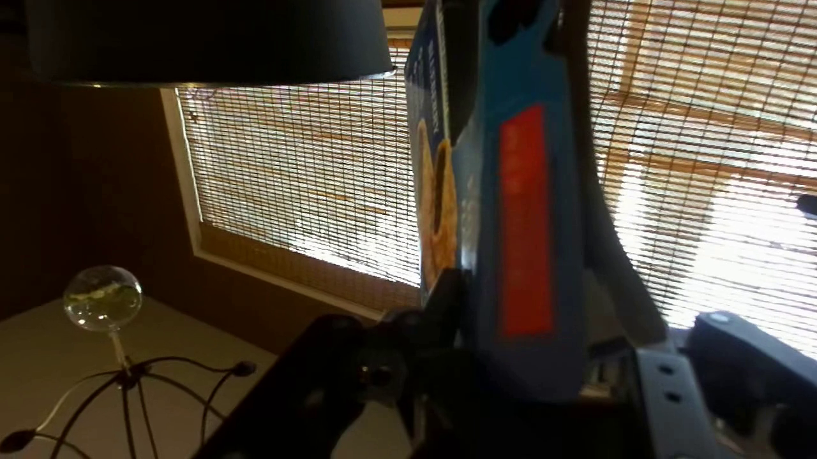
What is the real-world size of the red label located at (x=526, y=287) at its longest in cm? around 5.0 centimetres
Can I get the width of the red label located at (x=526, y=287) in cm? Somewhere near 1.1 centimetres.
